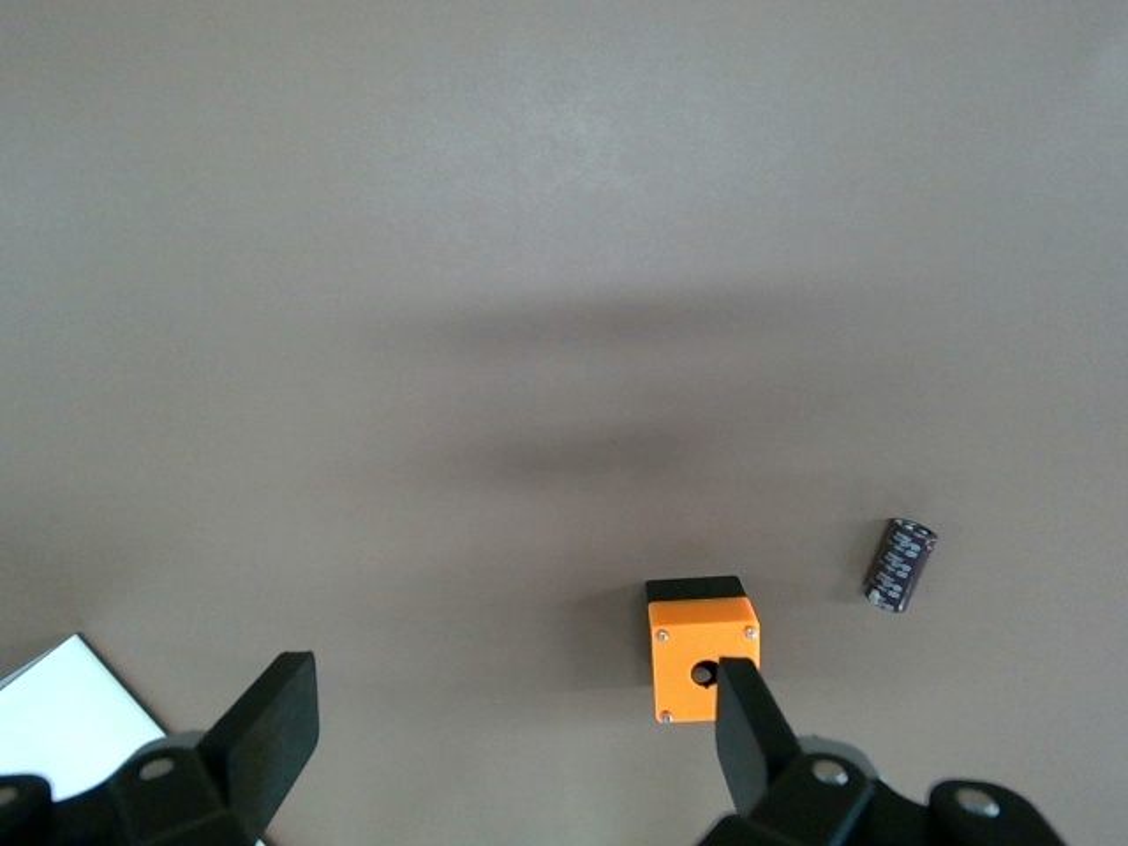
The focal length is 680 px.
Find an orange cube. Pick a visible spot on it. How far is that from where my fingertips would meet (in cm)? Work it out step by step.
Where the fingertips would meet: pixel (523, 674), depth: about 16.4 cm
Orange cube: pixel (704, 654), depth: about 46.0 cm
Forward = object depth - fingertip depth = 46.0 - 16.4 = 29.6 cm
Right of the fingertips: about 10.3 cm
Down from the fingertips: about 9.5 cm
Distance = sqrt(forward^2 + right^2 + down^2) = sqrt(29.6^2 + 10.3^2 + 9.5^2) = 32.7 cm
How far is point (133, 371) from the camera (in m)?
0.480
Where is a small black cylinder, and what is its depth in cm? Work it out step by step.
Location: (899, 564)
Opposite edges: (876, 607), (916, 522)
Apparent size = sqrt((916 - 876)^2 + (607 - 522)^2) = 94 px
True size: about 6.7 cm
Depth = focal length * true size / apparent size = 680 * 6.7 / 94 = 48.5 cm
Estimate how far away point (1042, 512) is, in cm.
48.9
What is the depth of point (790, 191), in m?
0.431
